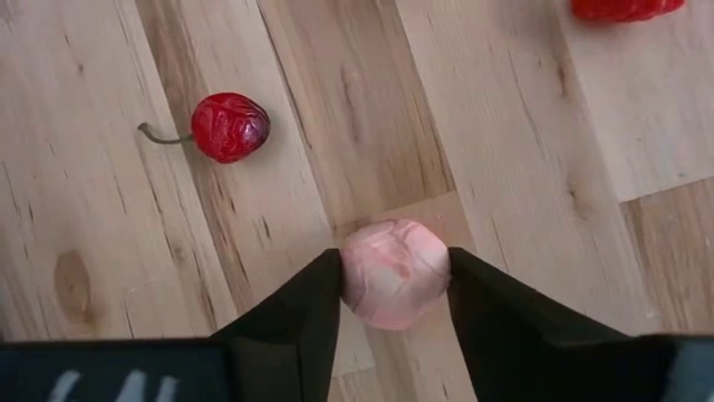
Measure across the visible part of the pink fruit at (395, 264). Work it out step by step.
Physical span ≈ 3.1 cm
Edge pixels: (393, 220), (399, 329)
Span in pixels = √((399 - 393)² + (329 - 220)²) = 109 px
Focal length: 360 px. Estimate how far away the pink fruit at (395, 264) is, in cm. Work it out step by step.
Depth = focal length · physical span / span in pixels = 360 · 3.1 / 109 = 10.2 cm
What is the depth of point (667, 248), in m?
0.11
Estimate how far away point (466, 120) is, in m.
0.12
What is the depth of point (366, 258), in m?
0.10
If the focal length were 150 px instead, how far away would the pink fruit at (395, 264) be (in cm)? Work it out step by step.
Depth = focal length · physical span / span in pixels = 150 · 3.1 / 109 = 4.3 cm
